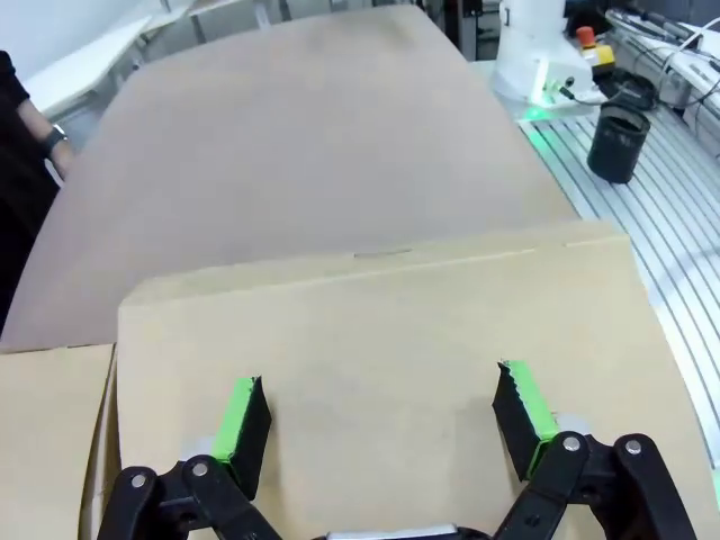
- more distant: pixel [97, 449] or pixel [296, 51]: pixel [296, 51]
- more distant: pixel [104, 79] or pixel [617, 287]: pixel [104, 79]
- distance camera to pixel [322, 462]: 0.131m
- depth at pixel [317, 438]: 0.136m
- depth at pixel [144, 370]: 0.164m
